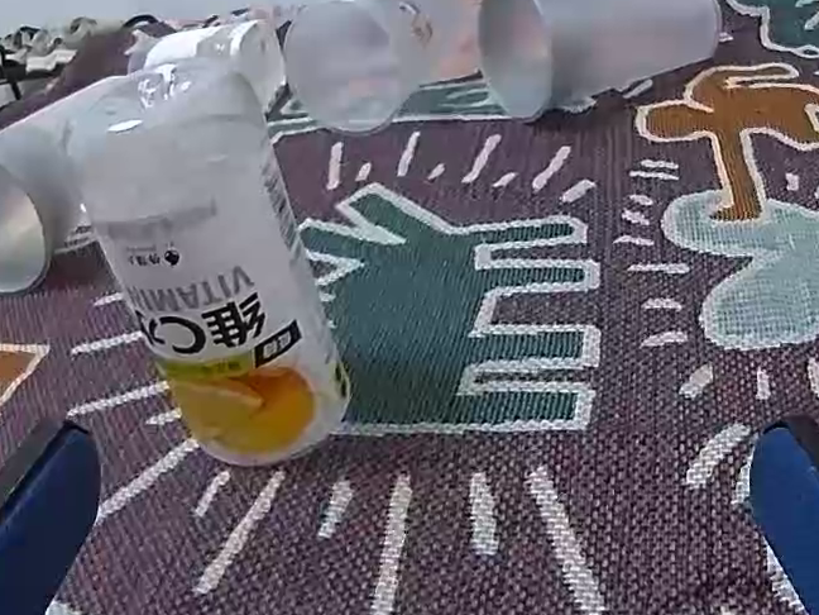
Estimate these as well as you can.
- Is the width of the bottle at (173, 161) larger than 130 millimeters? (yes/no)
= No.
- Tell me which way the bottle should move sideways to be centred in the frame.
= right
